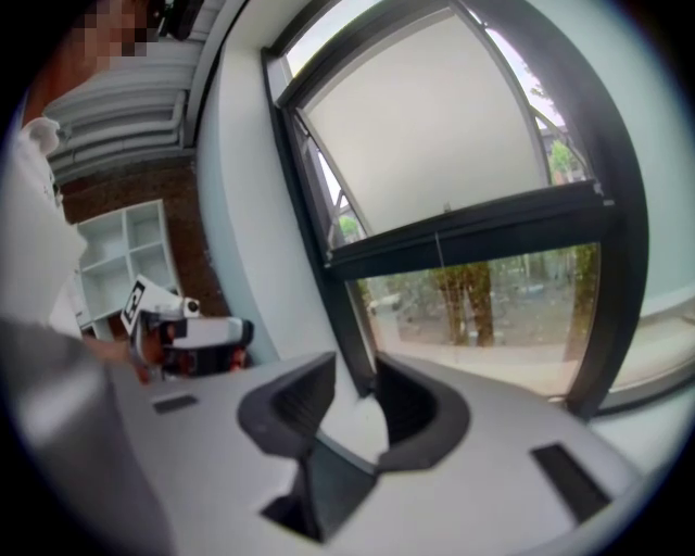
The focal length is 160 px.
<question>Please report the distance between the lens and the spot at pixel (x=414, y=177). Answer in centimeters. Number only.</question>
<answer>58.1</answer>
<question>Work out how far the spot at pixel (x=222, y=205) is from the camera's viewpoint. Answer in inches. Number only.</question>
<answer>18.3</answer>
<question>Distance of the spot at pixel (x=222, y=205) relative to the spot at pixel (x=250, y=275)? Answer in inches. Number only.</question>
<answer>11.0</answer>
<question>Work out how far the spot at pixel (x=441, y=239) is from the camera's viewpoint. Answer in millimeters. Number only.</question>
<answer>350</answer>
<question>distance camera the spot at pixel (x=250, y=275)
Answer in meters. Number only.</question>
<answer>0.466</answer>
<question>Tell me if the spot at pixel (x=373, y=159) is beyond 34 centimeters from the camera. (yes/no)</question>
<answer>Yes</answer>
